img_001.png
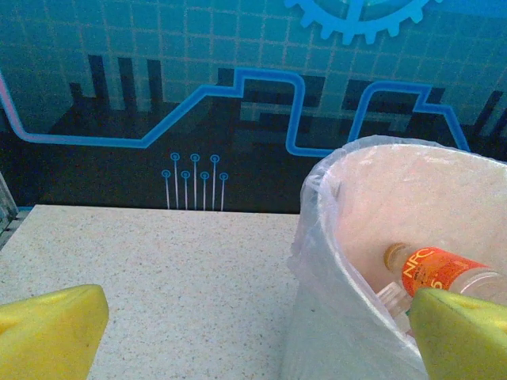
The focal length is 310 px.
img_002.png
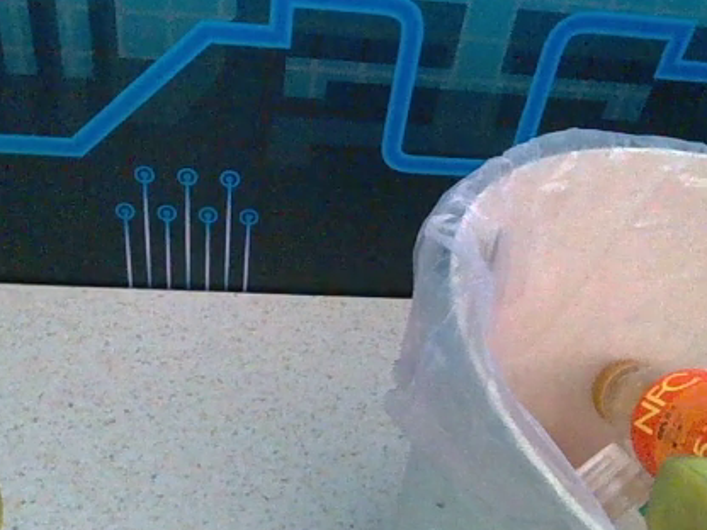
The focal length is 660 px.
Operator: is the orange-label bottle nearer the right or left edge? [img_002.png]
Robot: Right
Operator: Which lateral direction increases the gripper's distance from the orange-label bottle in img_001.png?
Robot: Left
